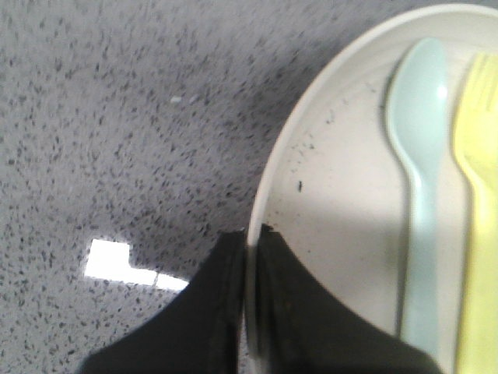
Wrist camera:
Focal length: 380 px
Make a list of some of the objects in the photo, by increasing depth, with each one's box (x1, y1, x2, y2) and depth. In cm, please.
light blue spoon: [386, 38, 448, 358], 16.7 cm
yellow fork: [454, 54, 498, 374], 17.2 cm

